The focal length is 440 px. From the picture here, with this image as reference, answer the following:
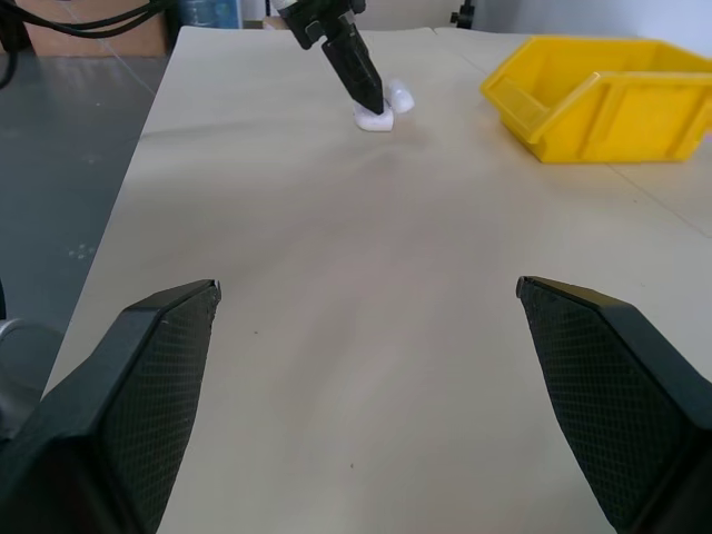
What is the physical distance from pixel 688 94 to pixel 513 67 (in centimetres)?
15.4

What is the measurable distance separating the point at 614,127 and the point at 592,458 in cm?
39.7

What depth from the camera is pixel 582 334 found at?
7.7 cm

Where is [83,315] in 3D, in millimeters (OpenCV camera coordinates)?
(-143, 27, 237)

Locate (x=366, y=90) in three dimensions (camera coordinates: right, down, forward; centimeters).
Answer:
(1.6, -15.4, 38.6)

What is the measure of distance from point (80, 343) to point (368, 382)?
0.146 metres

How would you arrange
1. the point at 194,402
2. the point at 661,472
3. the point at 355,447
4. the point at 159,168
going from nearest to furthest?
the point at 661,472, the point at 194,402, the point at 355,447, the point at 159,168

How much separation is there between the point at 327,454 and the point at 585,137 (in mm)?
357

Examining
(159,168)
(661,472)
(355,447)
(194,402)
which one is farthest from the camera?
(159,168)

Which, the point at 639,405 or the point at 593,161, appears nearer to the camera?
the point at 639,405

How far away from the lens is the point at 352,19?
34.6cm

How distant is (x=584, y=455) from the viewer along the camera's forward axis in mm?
75

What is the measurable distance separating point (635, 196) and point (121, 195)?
1.370 feet

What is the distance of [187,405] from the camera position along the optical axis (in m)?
0.080

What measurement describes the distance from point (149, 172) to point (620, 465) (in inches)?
14.37

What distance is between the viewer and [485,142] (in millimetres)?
434

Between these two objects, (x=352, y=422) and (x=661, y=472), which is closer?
(x=661, y=472)

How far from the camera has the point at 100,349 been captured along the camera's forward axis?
0.065m

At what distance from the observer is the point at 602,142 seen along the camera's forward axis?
1.289ft

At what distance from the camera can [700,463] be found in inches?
2.19

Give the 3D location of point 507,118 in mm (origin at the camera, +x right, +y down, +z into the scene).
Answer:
(156, -143, 427)

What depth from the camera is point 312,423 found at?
19.0cm
